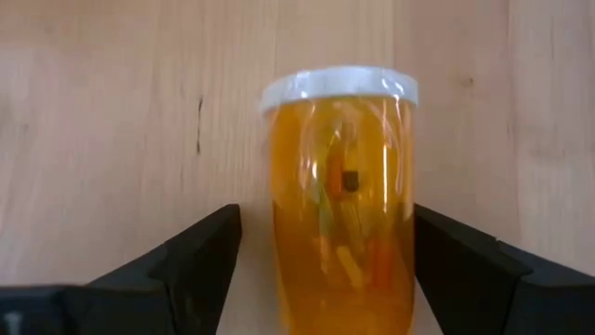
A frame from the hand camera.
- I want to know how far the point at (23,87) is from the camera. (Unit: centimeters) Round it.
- 10 cm.
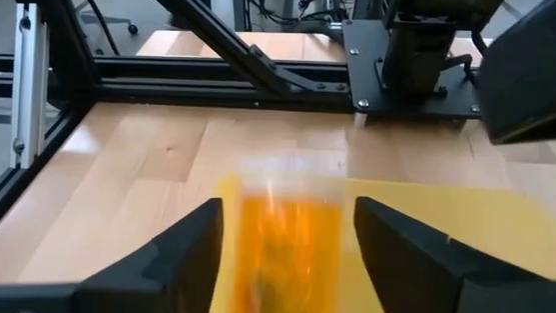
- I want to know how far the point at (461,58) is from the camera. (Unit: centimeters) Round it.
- 33 cm.
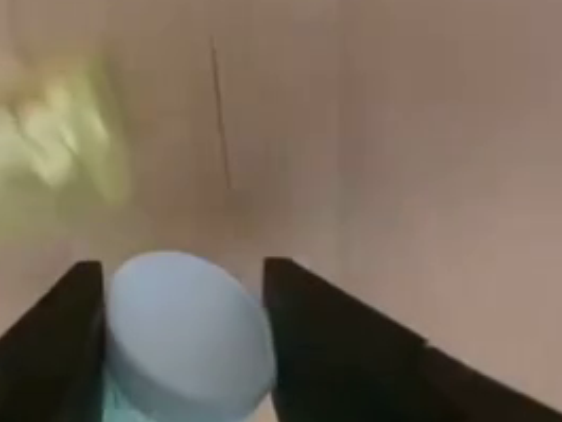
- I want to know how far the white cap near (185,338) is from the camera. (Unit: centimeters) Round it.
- 9 cm.
